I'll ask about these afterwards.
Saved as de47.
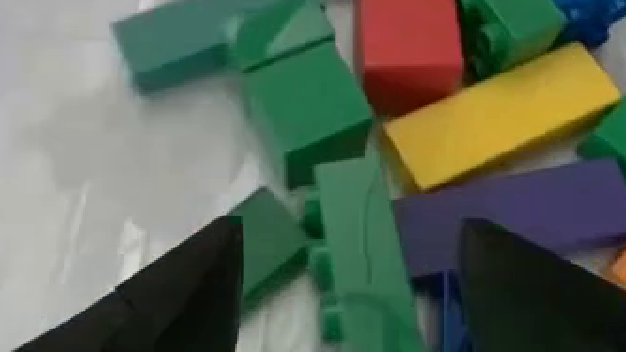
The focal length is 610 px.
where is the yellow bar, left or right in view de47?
right
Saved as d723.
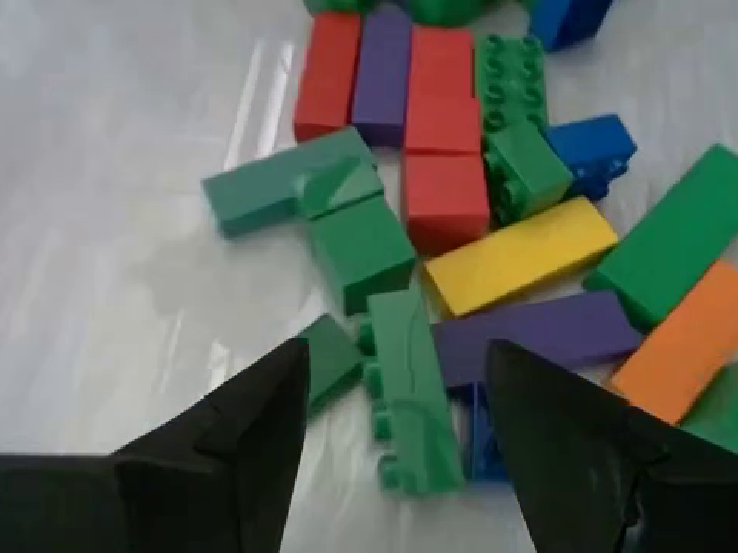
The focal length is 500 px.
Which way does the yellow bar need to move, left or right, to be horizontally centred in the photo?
left
